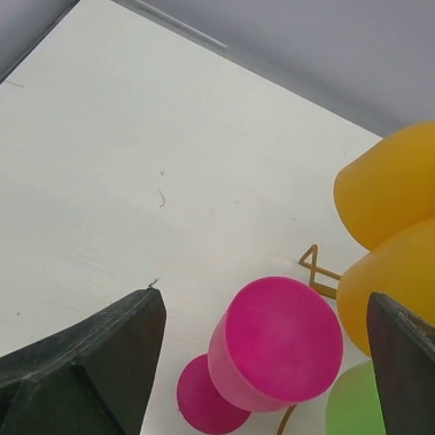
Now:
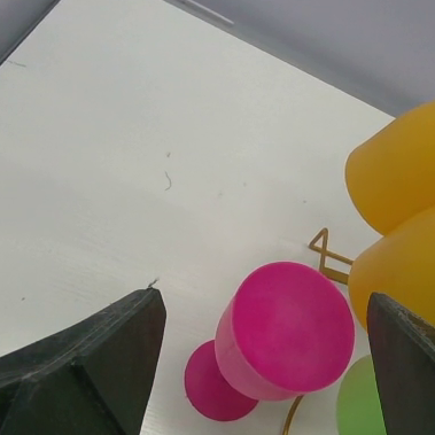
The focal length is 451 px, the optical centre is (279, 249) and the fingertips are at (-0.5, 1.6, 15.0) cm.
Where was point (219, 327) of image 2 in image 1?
[212, 340]
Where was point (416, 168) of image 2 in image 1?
[400, 187]
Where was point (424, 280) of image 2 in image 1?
[408, 293]
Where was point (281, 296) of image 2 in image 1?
[273, 310]
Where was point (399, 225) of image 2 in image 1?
[385, 241]
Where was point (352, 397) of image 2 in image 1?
[343, 406]
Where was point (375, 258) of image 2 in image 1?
[362, 273]
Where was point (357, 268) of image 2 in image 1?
[345, 282]
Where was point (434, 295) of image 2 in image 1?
[418, 308]
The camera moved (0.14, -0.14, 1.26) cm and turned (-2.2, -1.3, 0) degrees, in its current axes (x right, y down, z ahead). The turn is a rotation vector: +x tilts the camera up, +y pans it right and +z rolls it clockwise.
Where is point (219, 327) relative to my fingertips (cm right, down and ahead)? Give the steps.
Match in image 1: (212, 340)
Lens distortion: small
With the camera's turn undone = (212, 340) rotated by (2.2, 1.3, 0) degrees = (223, 322)
Shift in y = 322 − 327 = -5 px, too small to triangulate
Depth ≈ 29.6 cm
Right of the camera = (x − centre x) × depth / focal length = (219 − 279) × 29.6 / 451 = -3.9 cm
Down from the camera = (y − centre y) × depth / focal length = (327 − 249) × 29.6 / 451 = 5.1 cm
From the fingertips = (right, down, depth) − fingertips = (-3.9, 5.1, 29.6) − (-0.5, 1.6, 15.0) = (-3.4, 3.5, 14.6) cm
Is that point where the fingertips would close? no
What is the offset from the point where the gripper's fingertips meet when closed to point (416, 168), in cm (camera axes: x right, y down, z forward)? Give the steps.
Match in image 1: (400, 187)
Lens distortion: small
With the camera's turn undone = (400, 187) rotated by (2.2, 1.3, 0) degrees = (412, 169)
Shift in x = 412 − 416 = -4 px, too small to triangulate
Depth ≈ 28.1 cm
Right of the camera = (x − centre x) × depth / focal length = (416 − 279) × 28.1 / 451 = 8.5 cm
Down from the camera = (y − centre y) × depth / focal length = (168 − 249) × 28.1 / 451 = -5.0 cm
From the fingertips = (right, down, depth) − fingertips = (8.5, -5.0, 28.1) − (-0.5, 1.6, 15.0) = (9.0, -6.6, 13.1) cm
Is that point where the fingertips would close? no
